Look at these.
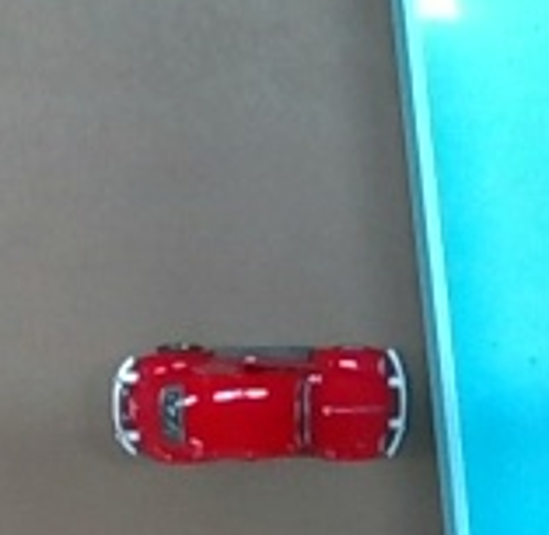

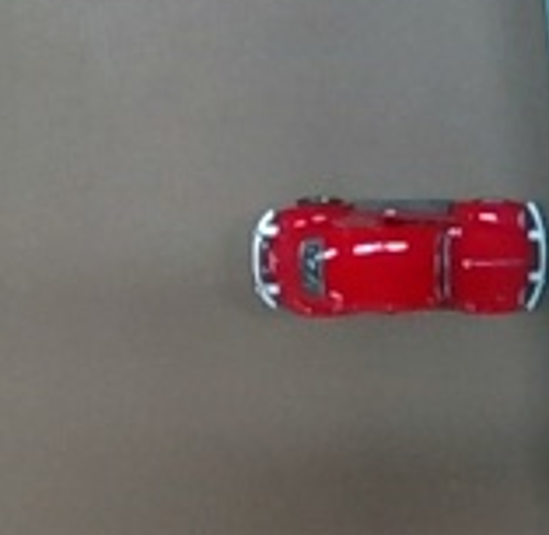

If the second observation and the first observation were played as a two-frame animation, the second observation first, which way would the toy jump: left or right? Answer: left
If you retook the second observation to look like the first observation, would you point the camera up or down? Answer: up
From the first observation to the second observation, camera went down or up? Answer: down
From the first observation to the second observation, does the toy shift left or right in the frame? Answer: right
